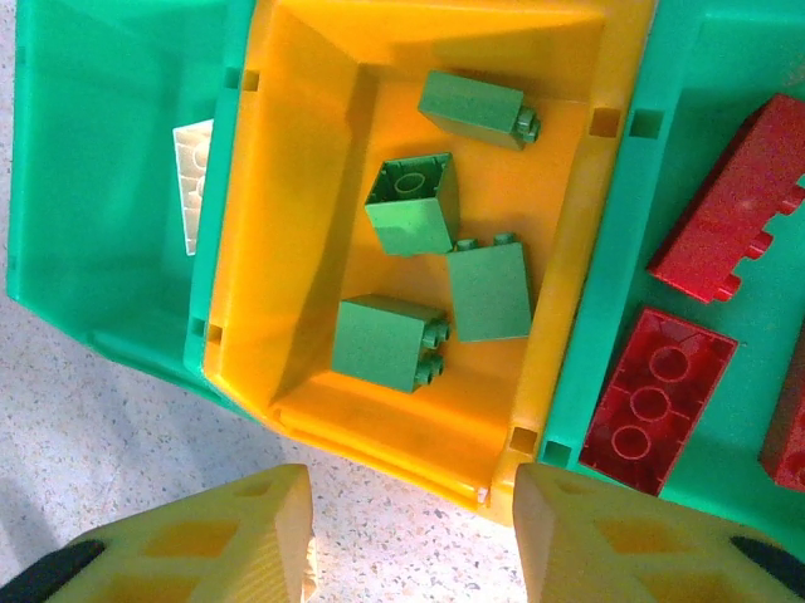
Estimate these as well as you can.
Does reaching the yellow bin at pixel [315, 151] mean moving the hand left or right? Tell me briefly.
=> Should be left.
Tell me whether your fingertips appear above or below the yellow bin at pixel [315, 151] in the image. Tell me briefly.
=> The fingertips appear below the yellow bin at pixel [315, 151] in the image.
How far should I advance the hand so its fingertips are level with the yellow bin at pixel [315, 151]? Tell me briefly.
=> 13.3 cm more.
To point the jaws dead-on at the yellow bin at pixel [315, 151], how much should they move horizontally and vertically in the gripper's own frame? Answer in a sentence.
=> It's 3.7 cm left and 4.1 cm up.
